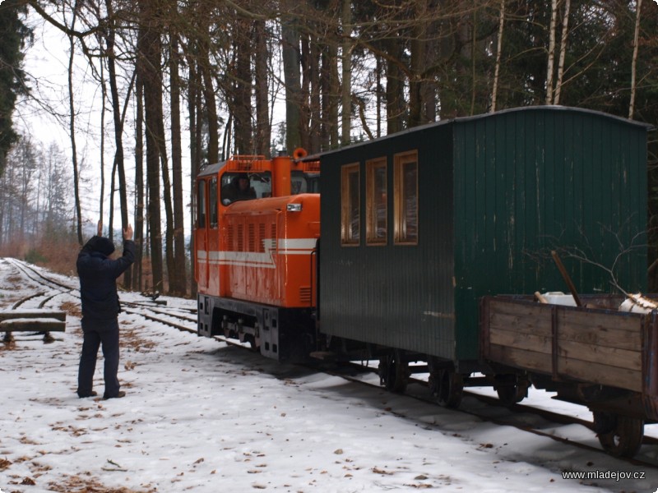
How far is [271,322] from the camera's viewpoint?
39.8 feet

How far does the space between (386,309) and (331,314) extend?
1.59m

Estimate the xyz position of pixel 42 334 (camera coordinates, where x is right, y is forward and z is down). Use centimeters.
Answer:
(-546, 1738, 167)

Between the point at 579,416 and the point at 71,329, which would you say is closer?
the point at 579,416

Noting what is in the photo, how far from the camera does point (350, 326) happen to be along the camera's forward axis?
1062 cm

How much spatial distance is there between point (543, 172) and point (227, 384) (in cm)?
479

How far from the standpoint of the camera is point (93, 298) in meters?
10.2

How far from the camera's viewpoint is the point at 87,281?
33.7 ft

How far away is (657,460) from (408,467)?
2.01 m

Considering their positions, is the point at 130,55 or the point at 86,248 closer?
the point at 86,248

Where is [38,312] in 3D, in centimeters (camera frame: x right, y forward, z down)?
(-578, 1814, 132)

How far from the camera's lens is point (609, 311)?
6.45 meters

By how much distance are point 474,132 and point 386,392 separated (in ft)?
12.2

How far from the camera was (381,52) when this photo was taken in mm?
15961

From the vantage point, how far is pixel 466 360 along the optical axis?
8.46m

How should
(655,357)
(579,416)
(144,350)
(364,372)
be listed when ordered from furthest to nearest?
1. (144,350)
2. (364,372)
3. (579,416)
4. (655,357)

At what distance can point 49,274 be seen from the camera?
5178 centimetres

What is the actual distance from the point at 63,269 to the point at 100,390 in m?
54.0

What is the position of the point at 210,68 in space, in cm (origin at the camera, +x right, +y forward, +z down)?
(-173, 1331, -260)

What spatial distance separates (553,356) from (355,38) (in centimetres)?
836

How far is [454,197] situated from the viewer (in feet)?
27.0

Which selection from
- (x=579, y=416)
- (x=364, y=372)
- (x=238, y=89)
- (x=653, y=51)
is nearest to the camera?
(x=579, y=416)

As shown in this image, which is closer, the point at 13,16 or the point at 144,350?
the point at 144,350
